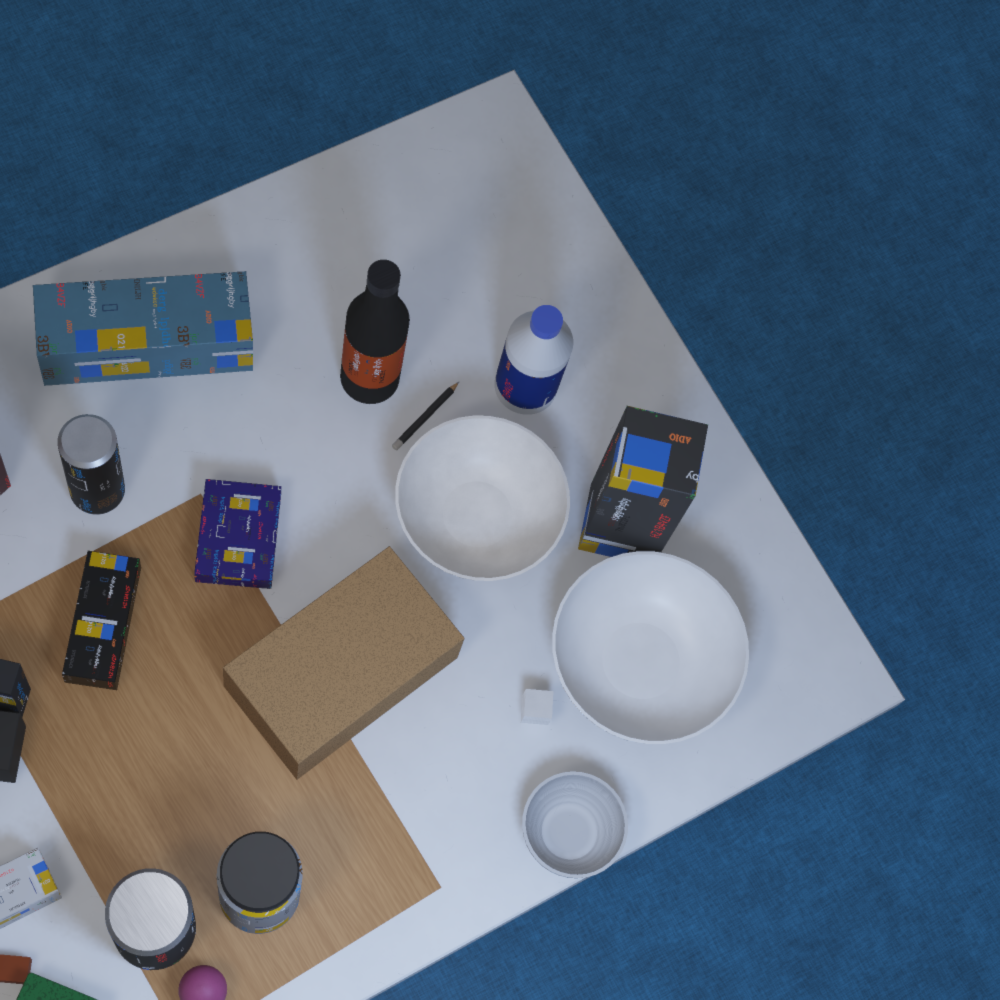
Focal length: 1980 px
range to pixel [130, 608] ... 186 cm
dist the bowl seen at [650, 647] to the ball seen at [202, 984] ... 53 cm
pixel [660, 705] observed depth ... 190 cm
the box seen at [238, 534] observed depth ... 189 cm
